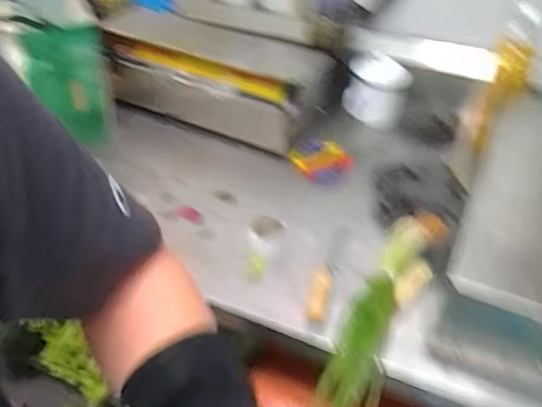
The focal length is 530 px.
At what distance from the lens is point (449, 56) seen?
1049mm

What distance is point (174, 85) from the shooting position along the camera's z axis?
40.71 inches

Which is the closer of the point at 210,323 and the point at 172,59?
the point at 210,323

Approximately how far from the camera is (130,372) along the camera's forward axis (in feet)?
1.20

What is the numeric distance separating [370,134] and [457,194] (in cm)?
28.2

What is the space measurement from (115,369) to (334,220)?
0.55 meters

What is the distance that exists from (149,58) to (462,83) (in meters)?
0.63

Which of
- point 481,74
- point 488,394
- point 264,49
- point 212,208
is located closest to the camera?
point 488,394

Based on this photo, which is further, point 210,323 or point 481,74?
point 481,74

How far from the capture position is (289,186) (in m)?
1.00

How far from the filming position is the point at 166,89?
3.444ft

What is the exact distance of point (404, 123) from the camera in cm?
105.4

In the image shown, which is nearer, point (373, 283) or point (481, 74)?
point (373, 283)

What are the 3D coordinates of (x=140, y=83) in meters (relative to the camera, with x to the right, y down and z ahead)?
(-0.261, -0.241, 1.070)

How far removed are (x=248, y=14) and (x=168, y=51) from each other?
240mm

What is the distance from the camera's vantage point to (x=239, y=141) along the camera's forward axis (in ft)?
3.42

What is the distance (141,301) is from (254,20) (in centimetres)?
96.8

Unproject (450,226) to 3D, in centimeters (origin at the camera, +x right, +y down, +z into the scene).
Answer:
(27.9, 3.5, 81.6)

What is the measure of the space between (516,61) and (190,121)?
633mm

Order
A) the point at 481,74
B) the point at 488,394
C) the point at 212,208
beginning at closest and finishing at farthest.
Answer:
the point at 488,394 → the point at 212,208 → the point at 481,74

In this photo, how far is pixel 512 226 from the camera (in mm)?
734

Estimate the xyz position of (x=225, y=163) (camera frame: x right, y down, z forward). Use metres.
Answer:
(-0.092, -0.080, 1.067)

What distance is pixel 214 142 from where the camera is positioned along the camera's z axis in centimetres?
107.6
